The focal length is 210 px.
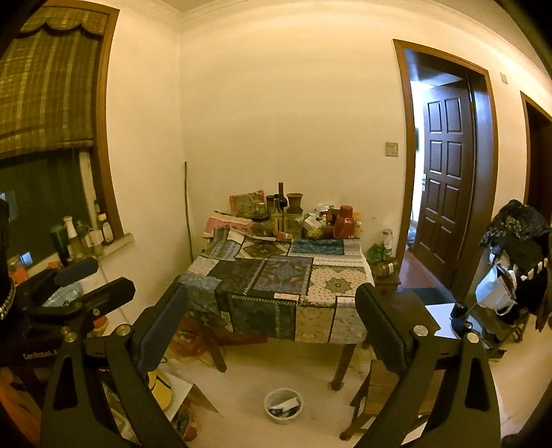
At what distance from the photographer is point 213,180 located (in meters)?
1.432

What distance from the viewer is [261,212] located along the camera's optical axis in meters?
1.268

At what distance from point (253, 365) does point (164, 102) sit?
1811mm

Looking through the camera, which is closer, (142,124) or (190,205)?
(142,124)

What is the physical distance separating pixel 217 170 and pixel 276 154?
0.425 metres

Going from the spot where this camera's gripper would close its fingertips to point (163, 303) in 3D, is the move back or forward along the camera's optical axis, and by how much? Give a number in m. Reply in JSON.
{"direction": "back", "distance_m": 0.040}

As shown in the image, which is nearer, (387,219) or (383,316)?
(383,316)

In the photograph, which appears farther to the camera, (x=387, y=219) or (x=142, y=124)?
(x=387, y=219)

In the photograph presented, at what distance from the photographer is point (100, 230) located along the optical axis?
0.801 meters

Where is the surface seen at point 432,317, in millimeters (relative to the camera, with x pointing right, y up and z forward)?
(821, -450, 760)

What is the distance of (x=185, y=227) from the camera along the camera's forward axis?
1524 mm

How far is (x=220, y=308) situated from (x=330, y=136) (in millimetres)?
1092

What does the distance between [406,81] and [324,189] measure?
92.2 cm

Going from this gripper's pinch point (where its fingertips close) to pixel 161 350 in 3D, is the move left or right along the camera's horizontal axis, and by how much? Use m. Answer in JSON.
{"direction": "left", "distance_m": 0.051}

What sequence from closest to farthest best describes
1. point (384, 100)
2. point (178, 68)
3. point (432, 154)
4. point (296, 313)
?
point (296, 313) → point (384, 100) → point (178, 68) → point (432, 154)

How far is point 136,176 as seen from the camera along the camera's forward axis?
103.5 cm

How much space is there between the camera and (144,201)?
1119mm

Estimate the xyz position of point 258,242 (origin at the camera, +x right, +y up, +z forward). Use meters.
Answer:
(-0.056, -0.071, 1.074)

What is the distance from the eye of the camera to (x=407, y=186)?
111.6 centimetres

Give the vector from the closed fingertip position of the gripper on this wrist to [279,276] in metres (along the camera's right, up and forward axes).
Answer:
(0.040, -0.151, 0.683)

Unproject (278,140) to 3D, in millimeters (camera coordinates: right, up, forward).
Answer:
(57, 539, 1234)

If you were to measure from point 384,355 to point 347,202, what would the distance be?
128.9cm

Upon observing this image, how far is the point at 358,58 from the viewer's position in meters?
0.901

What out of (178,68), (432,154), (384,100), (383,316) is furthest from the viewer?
(432,154)

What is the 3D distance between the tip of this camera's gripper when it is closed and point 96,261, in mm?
196

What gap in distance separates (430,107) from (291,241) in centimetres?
206.9

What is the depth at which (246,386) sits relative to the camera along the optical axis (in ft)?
3.186
